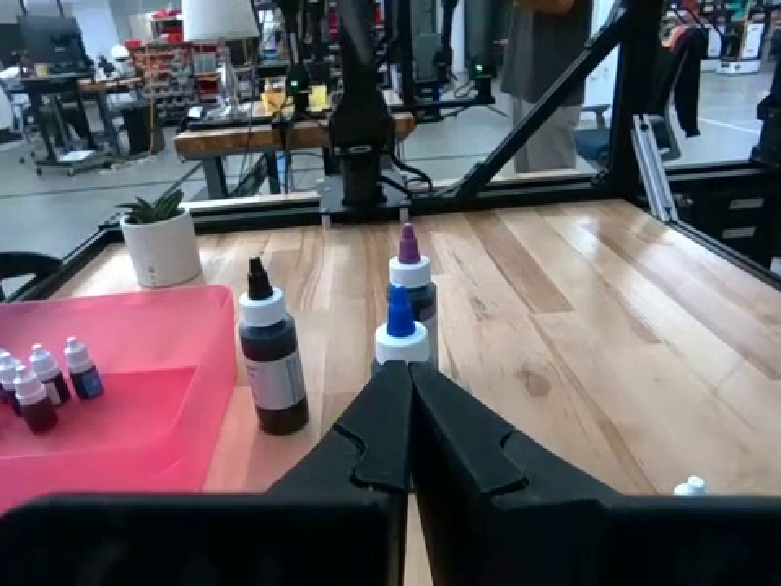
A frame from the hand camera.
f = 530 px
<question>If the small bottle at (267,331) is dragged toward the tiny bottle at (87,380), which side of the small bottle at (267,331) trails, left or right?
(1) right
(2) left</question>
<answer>1</answer>
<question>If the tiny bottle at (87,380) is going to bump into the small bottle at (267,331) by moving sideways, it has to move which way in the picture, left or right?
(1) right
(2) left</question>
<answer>1</answer>
